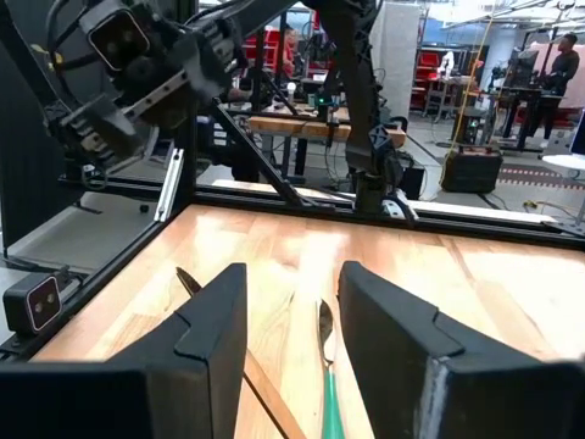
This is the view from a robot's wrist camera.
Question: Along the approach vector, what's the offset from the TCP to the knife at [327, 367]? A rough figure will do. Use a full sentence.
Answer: The approach-axis offset between the TCP and the knife at [327, 367] is 0.21 m.

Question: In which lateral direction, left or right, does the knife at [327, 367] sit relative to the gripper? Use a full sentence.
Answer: To center on the knife at [327, 367], the arm must translate right.

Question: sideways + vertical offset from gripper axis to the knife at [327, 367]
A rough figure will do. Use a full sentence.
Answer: The in-plane displacement from the gripper axis to the knife at [327, 367] amounts to 0.06 m to the right and 0.21 m down.

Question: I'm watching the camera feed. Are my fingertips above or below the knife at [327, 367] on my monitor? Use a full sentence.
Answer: The fingertips appear above the knife at [327, 367] in the photo.

